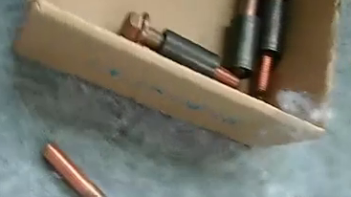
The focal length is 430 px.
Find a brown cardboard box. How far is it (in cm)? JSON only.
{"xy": [130, 74], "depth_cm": 20.0}
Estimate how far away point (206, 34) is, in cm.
25.9
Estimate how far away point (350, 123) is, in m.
0.290
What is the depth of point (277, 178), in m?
0.262
